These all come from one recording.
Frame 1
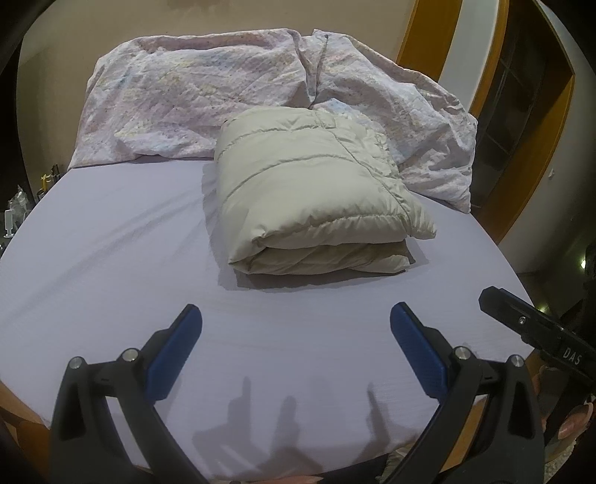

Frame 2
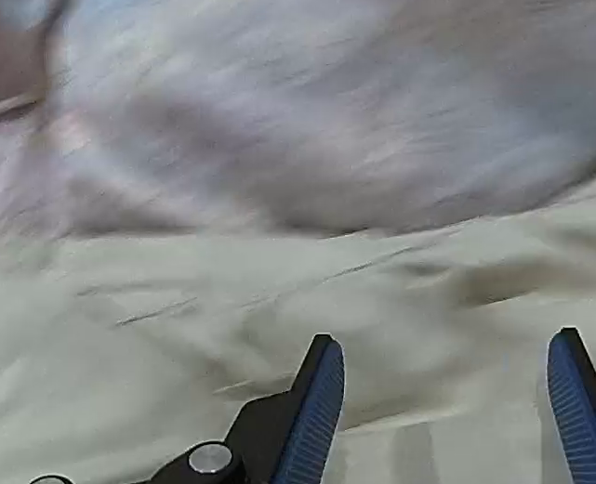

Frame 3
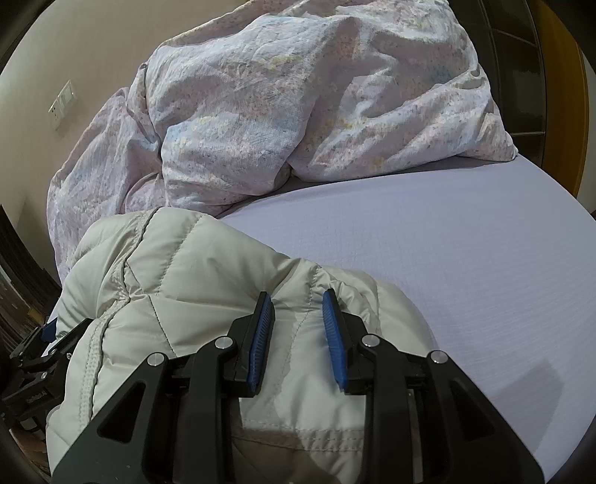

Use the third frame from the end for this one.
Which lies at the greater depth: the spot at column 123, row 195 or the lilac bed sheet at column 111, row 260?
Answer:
The spot at column 123, row 195
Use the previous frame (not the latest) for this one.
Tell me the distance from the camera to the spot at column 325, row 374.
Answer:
0.111 metres
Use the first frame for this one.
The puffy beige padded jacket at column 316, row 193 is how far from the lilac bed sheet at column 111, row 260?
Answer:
0.248 metres
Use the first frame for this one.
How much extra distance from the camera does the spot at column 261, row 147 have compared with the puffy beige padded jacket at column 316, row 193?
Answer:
0.053 metres
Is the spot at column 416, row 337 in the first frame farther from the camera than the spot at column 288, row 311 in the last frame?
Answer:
No
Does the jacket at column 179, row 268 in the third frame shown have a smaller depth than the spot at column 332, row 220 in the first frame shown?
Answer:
Yes
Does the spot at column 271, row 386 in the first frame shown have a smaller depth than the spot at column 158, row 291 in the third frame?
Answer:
No
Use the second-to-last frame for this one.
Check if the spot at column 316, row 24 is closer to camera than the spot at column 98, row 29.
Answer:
Yes
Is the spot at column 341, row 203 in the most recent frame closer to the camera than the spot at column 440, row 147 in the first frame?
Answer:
Yes
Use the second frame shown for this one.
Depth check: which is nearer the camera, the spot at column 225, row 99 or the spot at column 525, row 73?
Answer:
The spot at column 525, row 73
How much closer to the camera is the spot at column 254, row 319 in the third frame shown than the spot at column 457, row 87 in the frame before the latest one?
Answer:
0.105 metres
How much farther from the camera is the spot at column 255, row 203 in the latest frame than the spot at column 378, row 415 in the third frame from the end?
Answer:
0.165 metres
